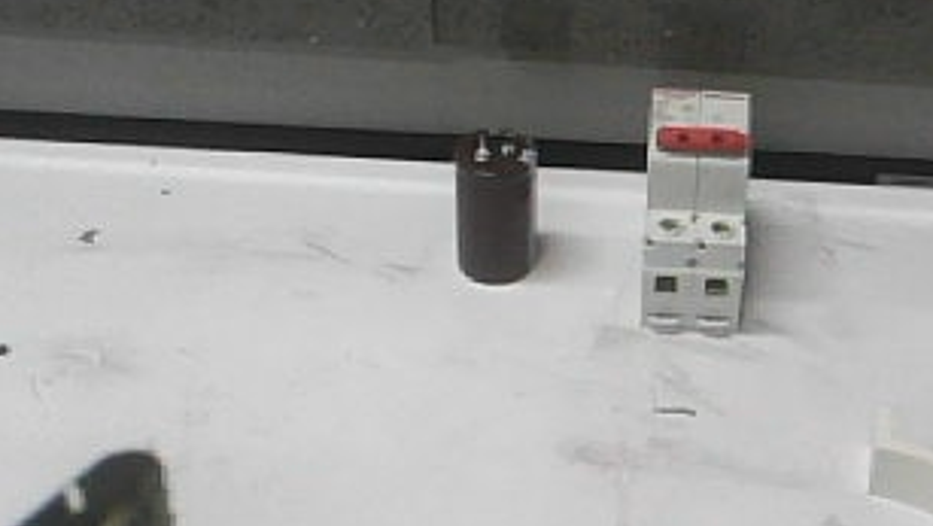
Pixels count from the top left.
width (the breaker)	3.4 centimetres
the breaker camera distance	51.5 centimetres
length estimate for the breaker	8.3 centimetres
